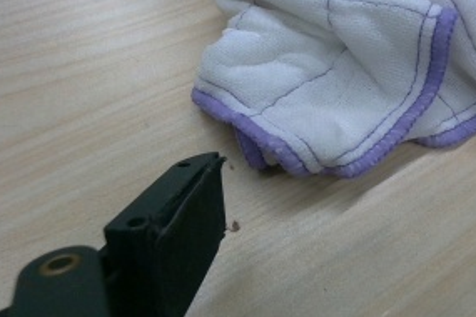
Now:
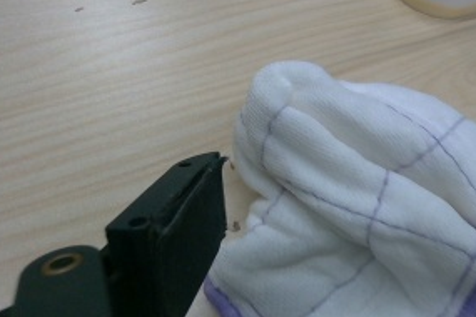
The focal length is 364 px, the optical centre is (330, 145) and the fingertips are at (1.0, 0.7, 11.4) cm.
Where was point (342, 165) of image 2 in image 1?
out of view
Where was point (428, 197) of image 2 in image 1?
out of view
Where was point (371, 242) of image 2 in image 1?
[332, 22]
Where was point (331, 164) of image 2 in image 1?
out of view
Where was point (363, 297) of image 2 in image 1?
[336, 91]
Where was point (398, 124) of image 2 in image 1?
out of view
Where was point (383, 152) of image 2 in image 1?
out of view
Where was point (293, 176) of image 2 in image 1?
out of view
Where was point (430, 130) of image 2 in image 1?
out of view
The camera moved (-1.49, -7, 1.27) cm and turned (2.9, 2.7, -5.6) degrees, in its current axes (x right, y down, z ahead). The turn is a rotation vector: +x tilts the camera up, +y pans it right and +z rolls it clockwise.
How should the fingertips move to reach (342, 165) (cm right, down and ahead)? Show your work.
Same point in image 1: out of view, so can't triangulate
Estimated depth ≈ 12.3 cm
Right of the camera = (x - centre x) · depth / focal length = (342 - 330) · 12.3 / 364 = 0.4 cm
Down from the camera = (y - centre y) · depth / focal length = (165 - 145) · 12.3 / 364 = 0.7 cm
From the fingertips = (right, down, depth) - fingertips = (0.4, 0.7, 12.3) - (1.0, 0.7, 11.4) = (-0.6, 0.0, 0.9) cm
If I closed now, would that point be between the fingertips? maybe
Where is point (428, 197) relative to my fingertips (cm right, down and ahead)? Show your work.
Same point in image 1: out of view, so can't triangulate
Estimated depth ≈ 12.2 cm
Right of the camera = (x - centre x) · depth / focal length = (428 - 330) · 12.2 / 364 = 3.3 cm
Down from the camera = (y - centre y) · depth / focal length = (197 - 145) · 12.2 / 364 = 1.7 cm
From the fingertips = (right, down, depth) - fingertips = (3.3, 1.7, 12.2) - (1.0, 0.7, 11.4) = (2.3, 1.0, 0.8) cm
If I closed now, would that point be between the fingertips? maybe
